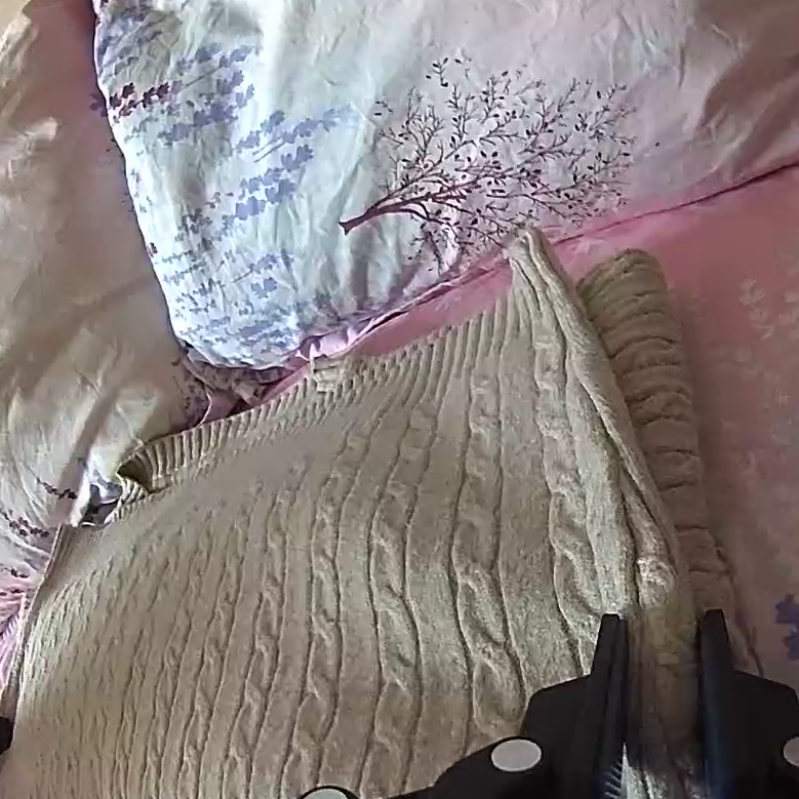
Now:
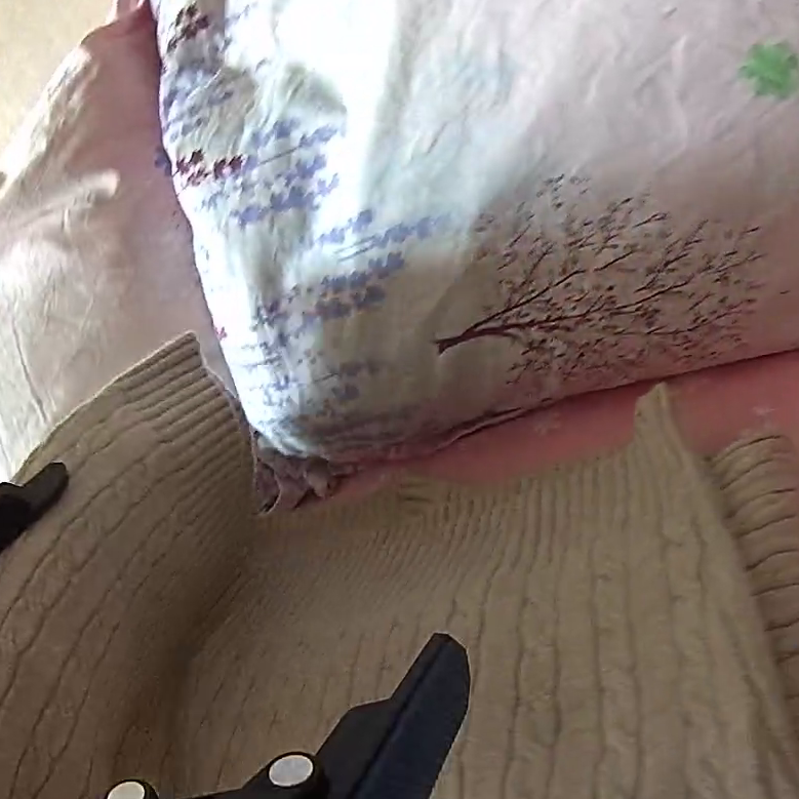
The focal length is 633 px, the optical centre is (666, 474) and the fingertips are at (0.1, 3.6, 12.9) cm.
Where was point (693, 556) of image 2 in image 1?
[557, 352]
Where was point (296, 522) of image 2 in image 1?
[220, 424]
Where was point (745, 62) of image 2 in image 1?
out of view
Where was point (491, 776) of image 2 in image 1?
[358, 573]
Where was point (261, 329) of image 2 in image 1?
[186, 238]
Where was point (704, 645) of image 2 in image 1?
[565, 422]
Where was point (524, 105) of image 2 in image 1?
[413, 1]
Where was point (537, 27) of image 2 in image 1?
out of view
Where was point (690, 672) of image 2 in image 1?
[553, 447]
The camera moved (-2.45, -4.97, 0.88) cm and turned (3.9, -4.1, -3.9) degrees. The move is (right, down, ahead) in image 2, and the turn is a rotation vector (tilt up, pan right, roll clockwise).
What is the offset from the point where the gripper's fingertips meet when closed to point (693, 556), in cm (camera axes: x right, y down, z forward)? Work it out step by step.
In image 1: (557, 352)
Lens distortion: small
With the camera's turn undone = (557, 352) rotated by (-3.9, 4.1, 3.9) degrees = (611, 392)
Shift in y = 392 - 556 = -164 px
Pixels from centre = 392 - 474 = -82 px
Depth = (focal length · move down - pixels from centre · move ahead) / shift = (633 · (-4.97) - (-82) · 0.88) / (-164) = (-3146.01 - (-72.16)) / (-164) = -3073.85 / (-164) = 18.7 cm
Right of the camera = (x - centre x) · depth / focal length = (693 - 666) · 18.7 / 633 = 0.8 cm
Down from the camera = (y - centre y) · depth / focal length = (556 - 474) · 18.7 / 633 = 2.4 cm
From the fingertips = (right, down, depth) - fingertips = (0.8, 2.4, 18.7) - (0.1, 3.6, 12.9) = (0.7, -1.2, 5.8) cm
If I closed now, would that point be between the fingertips? no
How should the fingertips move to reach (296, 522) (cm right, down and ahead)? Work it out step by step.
In image 1: (220, 424)
Lens distortion: too large to triangulate
Estimated depth ≈ 30.5 cm
Right of the camera ≈ -20.3 cm
Down from the camera ≈ 2.6 cm
From the fingertips = (right, down, depth) - fingertips = (-20.3, 2.6, 30.5) - (0.1, 3.6, 12.9) = (-20.4, -1.0, 17.6) cm
If I closed now, would that point be between the fingertips? no
